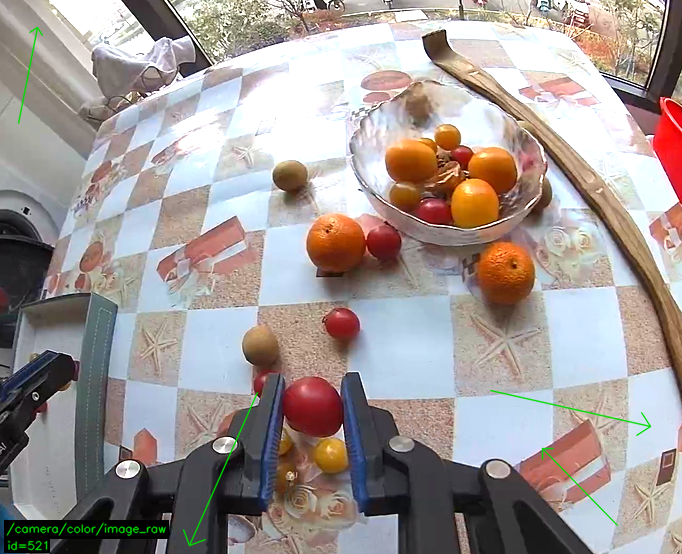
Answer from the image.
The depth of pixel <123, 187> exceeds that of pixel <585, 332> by 17 cm.
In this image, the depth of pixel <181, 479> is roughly 5 cm.
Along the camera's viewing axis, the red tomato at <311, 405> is 10 cm out.
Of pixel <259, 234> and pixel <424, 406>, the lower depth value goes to pixel <424, 406>.
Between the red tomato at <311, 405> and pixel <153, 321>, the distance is 21 cm.
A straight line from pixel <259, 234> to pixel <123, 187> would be 25 cm long.
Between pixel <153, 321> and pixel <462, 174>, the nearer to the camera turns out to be pixel <462, 174>.
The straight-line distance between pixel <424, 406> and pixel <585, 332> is 12 cm.
